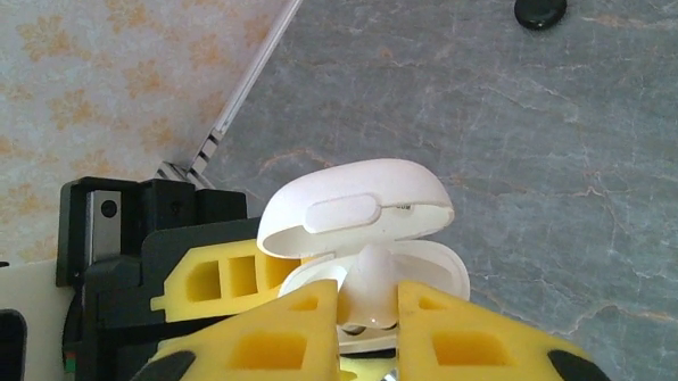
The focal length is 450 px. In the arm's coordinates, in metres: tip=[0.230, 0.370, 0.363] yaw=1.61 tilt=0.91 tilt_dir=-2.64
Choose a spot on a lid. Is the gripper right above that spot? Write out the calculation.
Lid: pixel (337, 209)
Spot straight below the gripper: (370, 302)
Offset right in the image ≈ -0.004 m
Offset up in the image ≈ 0.019 m
Image right, in the arm's axes = (cos(yaw), sin(yaw)) = (cos(1.61), sin(1.61)) = (-0.039, 0.999)
Image up, in the arm's axes = (-sin(yaw), cos(yaw)) = (-0.999, -0.039)
Move = offset right · image right + offset up · image up = -0.004 · (-0.039, 0.999) + 0.019 · (-0.999, -0.039) = (-0.019, -0.005) m
Goal = tip + move = (0.230, 0.370) + (-0.019, -0.005) = (0.211, 0.365) m
Distance to move = √((-0.019)² + (-0.005)²) = 0.01965 m
Lined up (within 0.02 m)? 0.01965 < 0.02, so yes
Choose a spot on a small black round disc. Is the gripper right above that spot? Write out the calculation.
Small black round disc: pixel (539, 8)
Spot straight below the gripper: (370, 302)
Offset right in the image ≈ 0.009 m
Offset up in the image ≈ 0.262 m
Image right, in the arm's axes = (cos(yaw), sin(yaw)) = (cos(1.61), sin(1.61)) = (-0.039, 0.999)
Image up, in the arm's axes = (-sin(yaw), cos(yaw)) = (-0.999, -0.039)
Move = offset right · image right + offset up · image up = 0.009 · (-0.039, 0.999) + 0.262 · (-0.999, -0.039) = (-0.262, -0.001) m
Goal = tip + move = (0.230, 0.370) + (-0.262, -0.001) = (-0.032, 0.369) m
Distance to move = √((-0.262)² + (-0.001)²) = 0.262 m
Lined up (within 0.02 m)? 0.262 ≥ 0.02, so no
